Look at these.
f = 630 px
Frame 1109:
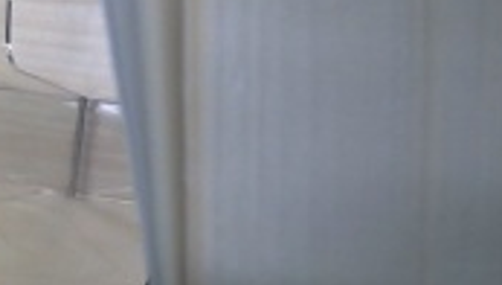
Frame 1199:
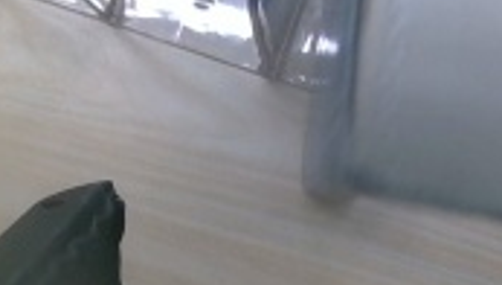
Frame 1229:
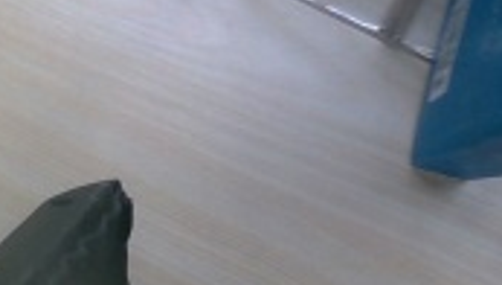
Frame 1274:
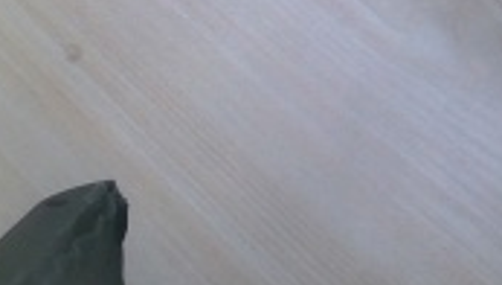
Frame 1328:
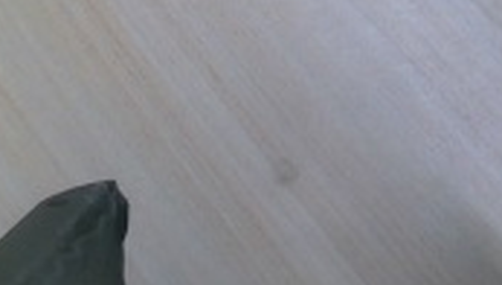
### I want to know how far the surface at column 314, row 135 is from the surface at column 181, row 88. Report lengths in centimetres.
3.6 centimeters.

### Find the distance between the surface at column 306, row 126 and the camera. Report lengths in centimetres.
15.1 centimeters.

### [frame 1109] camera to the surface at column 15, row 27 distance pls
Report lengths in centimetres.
30.1 centimeters.

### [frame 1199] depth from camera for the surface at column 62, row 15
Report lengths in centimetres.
30.5 centimeters.

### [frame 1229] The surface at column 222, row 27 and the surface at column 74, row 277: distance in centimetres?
20.7 centimeters.

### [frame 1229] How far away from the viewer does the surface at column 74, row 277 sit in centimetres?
8.1 centimeters.

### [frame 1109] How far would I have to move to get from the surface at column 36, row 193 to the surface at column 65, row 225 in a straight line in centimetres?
2.0 centimeters.

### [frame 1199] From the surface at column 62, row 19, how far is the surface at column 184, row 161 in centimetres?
8.8 centimeters.

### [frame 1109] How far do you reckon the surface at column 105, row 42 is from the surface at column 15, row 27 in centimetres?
4.3 centimeters.

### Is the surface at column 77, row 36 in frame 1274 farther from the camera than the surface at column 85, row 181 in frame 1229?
No.

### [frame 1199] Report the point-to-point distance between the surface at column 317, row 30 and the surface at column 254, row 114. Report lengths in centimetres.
4.8 centimeters.

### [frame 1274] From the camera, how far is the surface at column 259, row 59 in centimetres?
21.7 centimeters.

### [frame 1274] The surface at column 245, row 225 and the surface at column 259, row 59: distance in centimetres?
5.6 centimeters.

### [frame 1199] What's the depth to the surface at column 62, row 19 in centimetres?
30.5 centimeters.

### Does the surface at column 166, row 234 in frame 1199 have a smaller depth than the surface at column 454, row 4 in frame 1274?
No.

